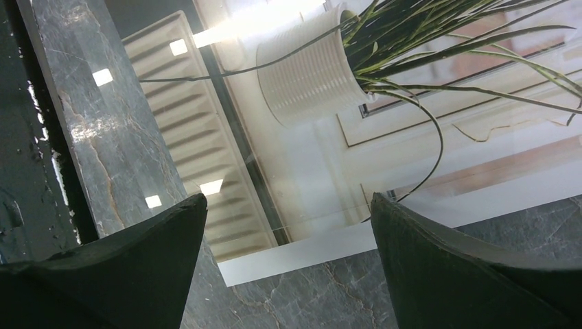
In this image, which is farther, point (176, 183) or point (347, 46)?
point (176, 183)

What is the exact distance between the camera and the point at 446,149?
0.472 ft

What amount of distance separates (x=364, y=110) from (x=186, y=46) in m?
0.10

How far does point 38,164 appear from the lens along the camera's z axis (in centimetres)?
19.1

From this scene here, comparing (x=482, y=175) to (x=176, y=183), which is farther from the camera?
(x=176, y=183)

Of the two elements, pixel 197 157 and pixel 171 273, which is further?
pixel 197 157

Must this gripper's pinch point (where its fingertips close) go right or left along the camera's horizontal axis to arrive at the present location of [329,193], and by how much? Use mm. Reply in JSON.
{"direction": "right", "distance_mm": 22}

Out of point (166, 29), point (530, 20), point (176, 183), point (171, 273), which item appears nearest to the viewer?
point (171, 273)

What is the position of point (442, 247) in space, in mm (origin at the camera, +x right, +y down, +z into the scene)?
(42, 22, 80)

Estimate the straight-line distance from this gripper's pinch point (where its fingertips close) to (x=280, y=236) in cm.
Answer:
2.8

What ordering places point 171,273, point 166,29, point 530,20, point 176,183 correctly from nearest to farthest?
point 171,273
point 530,20
point 166,29
point 176,183

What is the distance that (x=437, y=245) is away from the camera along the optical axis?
83 millimetres

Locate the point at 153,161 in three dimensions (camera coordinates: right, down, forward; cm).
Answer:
(-8.1, -0.3, 17.7)

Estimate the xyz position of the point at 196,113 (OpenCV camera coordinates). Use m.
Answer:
(-0.050, -0.028, 0.160)

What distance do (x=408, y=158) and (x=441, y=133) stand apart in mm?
19

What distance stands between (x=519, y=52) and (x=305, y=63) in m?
0.10

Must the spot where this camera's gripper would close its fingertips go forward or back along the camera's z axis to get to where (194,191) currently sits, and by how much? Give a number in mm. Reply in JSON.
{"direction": "forward", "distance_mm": 21}

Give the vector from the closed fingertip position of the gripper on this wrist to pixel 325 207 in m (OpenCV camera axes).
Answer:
(0.020, 0.005, 0.009)

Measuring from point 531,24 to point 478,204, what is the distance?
0.276 feet

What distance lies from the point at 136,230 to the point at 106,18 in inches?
5.60

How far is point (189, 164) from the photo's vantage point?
16.8cm

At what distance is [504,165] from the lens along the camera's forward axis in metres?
0.14

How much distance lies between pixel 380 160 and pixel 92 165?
0.17 metres

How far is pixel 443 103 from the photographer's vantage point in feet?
0.46

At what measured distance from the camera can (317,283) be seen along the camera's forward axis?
16.9 cm

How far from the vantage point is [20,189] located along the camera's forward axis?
0.640 ft

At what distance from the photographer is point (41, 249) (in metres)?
0.20
